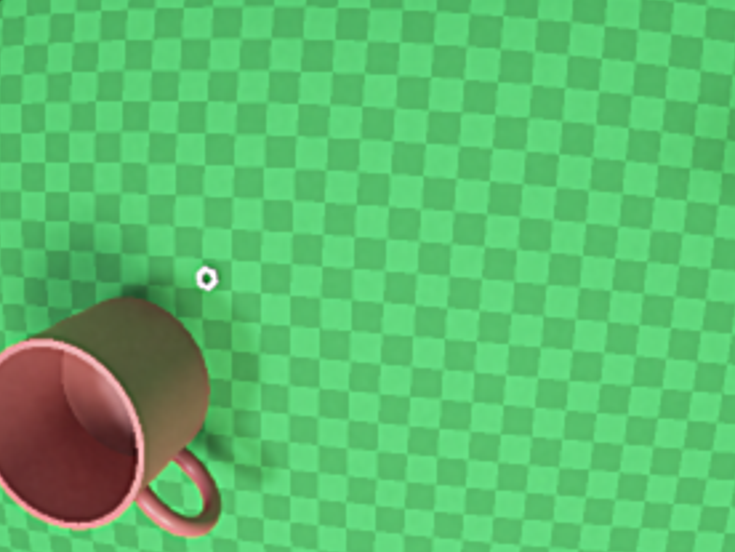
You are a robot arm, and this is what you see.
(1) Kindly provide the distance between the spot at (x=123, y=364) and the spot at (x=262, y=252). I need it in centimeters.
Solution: Best guess: 9.0 cm.
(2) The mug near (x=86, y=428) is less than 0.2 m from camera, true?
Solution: no
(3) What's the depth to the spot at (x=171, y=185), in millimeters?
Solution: I'd say 412 mm.
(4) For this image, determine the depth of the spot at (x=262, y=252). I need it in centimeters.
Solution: About 41.0 cm from the camera.
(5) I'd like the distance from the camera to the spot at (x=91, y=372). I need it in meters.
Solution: Its depth is about 0.435 m.
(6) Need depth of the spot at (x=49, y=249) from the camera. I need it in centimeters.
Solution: Its depth is about 43.1 cm.
